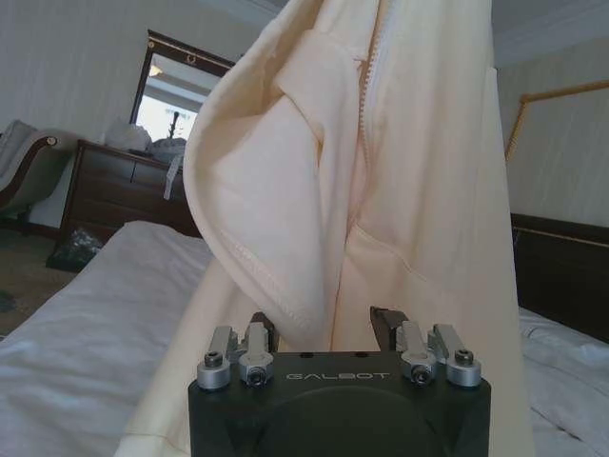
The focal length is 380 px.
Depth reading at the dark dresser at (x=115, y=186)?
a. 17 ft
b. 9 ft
b
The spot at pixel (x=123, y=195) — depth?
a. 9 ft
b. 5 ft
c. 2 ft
a
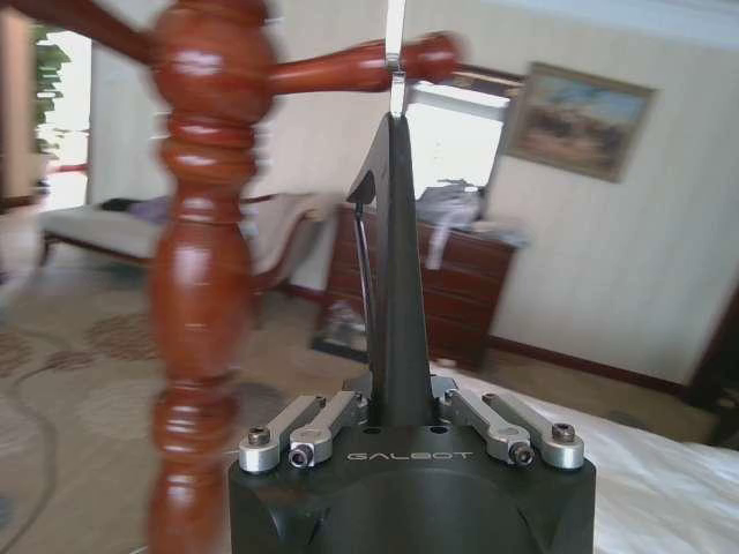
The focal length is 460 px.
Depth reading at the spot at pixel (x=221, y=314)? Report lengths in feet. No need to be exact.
1 ft
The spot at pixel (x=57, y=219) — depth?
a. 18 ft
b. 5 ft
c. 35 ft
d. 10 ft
d
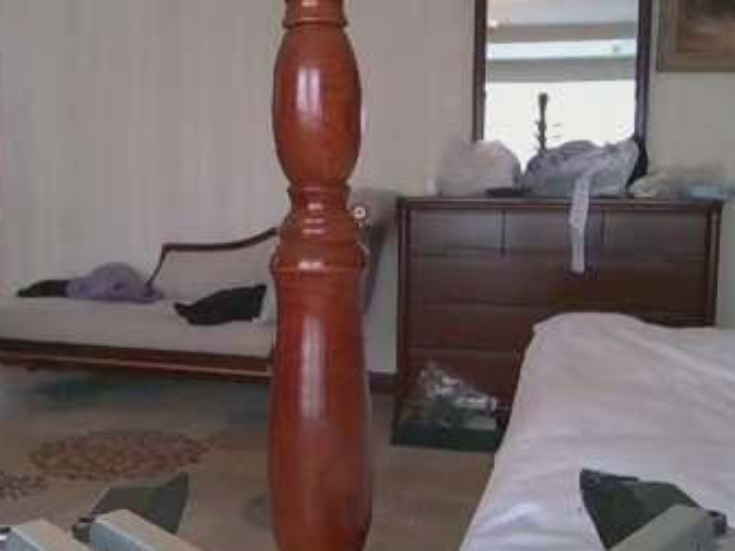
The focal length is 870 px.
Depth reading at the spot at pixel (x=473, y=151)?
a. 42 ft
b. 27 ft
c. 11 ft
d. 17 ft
c
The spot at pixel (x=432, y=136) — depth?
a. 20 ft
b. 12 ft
b
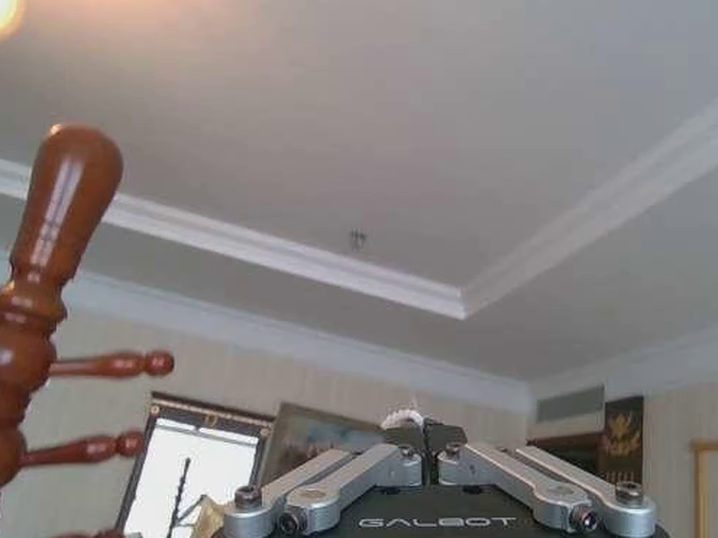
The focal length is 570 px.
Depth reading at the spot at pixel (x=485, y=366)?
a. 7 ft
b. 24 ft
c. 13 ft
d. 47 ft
c
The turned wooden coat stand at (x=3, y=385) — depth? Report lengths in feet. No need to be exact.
2 ft
